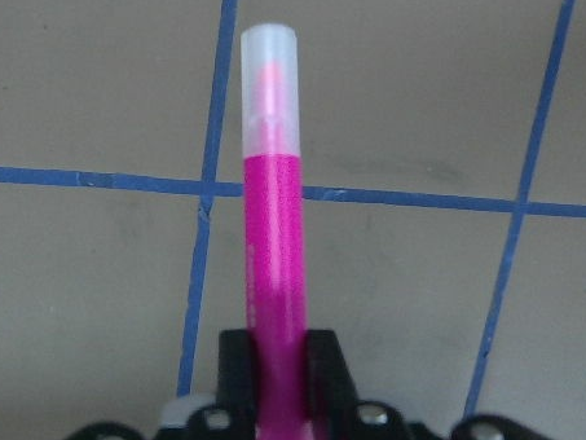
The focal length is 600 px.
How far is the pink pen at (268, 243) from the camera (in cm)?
16.1
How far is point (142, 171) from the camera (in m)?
0.392
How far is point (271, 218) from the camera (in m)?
0.158
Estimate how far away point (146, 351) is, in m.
0.424
